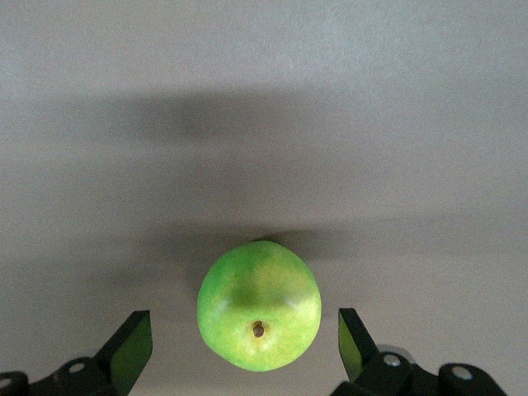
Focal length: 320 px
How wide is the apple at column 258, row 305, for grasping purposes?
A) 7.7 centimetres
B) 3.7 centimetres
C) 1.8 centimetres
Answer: A)
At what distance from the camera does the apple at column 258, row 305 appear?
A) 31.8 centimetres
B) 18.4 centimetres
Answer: B)
